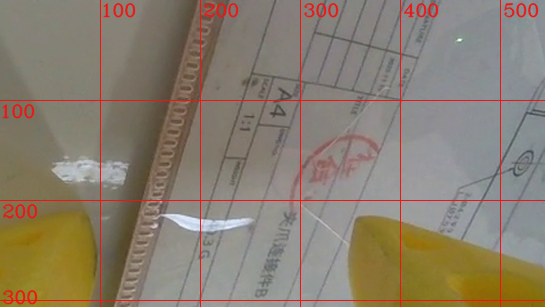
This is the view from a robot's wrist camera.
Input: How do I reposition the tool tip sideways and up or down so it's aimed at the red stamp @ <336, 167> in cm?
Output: Right: 2.5 cm and up: 0.1 cm
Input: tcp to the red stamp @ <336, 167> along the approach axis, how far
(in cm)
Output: About 2.1 cm
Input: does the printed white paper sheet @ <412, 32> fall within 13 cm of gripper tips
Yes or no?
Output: Yes
